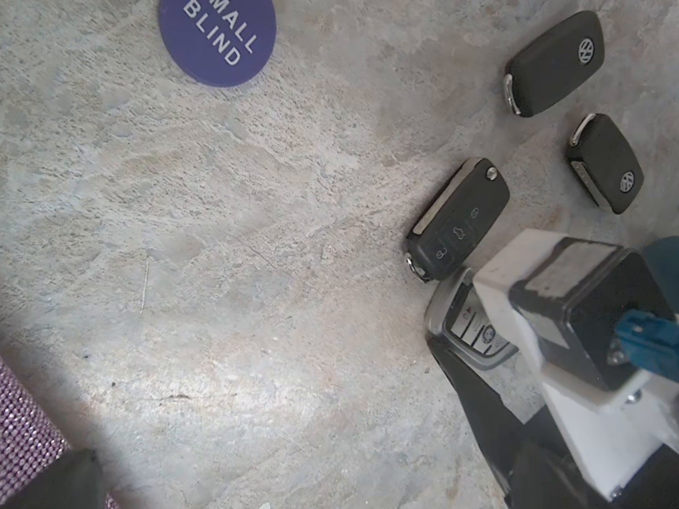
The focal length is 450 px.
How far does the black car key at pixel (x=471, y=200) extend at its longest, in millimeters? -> approx. 67 mm
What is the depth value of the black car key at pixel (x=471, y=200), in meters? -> approx. 0.232 m
